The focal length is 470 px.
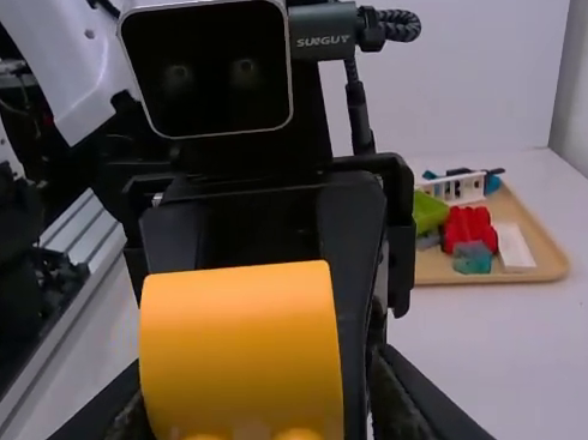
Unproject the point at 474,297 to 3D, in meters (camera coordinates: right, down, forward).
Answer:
(0.190, 0.082, 0.511)

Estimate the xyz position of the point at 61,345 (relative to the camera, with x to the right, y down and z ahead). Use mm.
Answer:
(-238, 129, 473)

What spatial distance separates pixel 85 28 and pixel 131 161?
0.076 m

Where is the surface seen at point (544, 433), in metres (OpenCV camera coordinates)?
(0.188, 0.160, 0.368)

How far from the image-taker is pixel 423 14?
0.745 m

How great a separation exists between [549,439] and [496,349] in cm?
9.2

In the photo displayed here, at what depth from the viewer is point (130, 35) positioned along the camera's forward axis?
11.4cm

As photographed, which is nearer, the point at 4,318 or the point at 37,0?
the point at 37,0

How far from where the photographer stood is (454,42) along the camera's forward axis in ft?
2.509

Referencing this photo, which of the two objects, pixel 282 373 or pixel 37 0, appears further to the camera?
pixel 37 0

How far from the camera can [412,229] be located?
169mm

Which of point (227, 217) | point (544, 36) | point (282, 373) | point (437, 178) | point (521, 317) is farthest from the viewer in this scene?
point (544, 36)

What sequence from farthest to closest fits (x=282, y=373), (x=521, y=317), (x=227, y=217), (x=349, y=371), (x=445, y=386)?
(x=521, y=317) > (x=445, y=386) > (x=227, y=217) > (x=349, y=371) > (x=282, y=373)

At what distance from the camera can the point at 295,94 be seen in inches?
5.49

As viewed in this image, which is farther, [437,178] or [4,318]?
[437,178]

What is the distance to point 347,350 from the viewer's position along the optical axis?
0.107 meters

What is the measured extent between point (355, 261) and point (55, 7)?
0.703 feet

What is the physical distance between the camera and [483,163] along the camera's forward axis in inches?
31.90

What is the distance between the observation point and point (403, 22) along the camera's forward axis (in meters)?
0.141

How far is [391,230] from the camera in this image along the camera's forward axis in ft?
0.549

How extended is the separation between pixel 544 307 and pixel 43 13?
500 mm

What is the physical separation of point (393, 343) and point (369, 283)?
0.365m

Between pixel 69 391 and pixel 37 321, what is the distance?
0.074m
